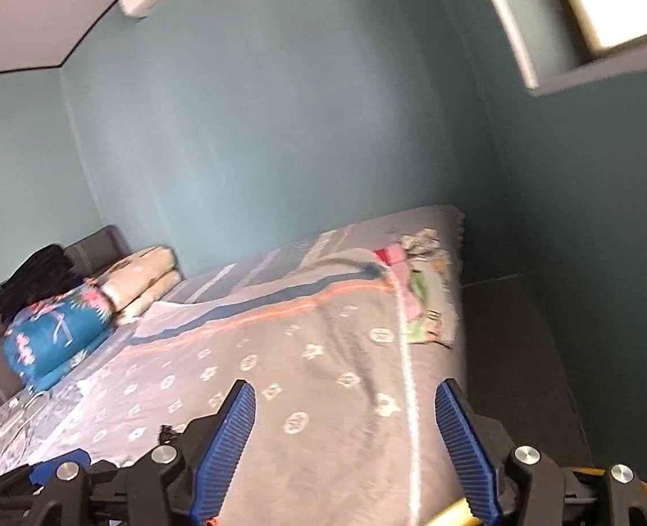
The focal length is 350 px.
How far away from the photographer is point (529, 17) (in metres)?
0.592

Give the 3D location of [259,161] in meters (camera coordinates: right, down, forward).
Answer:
(-0.354, -0.562, 1.868)

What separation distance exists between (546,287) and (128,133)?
8.534ft

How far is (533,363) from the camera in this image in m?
1.033

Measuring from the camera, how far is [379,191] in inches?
68.10

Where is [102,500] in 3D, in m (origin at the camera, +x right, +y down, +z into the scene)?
(-0.061, 0.061, 0.063)

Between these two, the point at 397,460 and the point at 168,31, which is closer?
the point at 397,460

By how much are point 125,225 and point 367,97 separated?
1989 mm

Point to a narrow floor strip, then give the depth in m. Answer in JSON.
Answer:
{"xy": [510, 335], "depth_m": 1.234}

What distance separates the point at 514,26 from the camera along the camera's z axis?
24.29 inches

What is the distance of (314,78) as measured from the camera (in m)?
1.598

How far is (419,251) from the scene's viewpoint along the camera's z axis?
99.5 centimetres

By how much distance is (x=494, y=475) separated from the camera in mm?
68

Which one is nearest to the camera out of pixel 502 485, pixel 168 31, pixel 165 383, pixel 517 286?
pixel 502 485

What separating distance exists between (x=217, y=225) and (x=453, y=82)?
1559mm

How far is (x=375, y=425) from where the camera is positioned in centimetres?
44.7

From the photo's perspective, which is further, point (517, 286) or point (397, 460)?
point (517, 286)

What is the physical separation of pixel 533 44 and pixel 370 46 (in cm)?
101.7
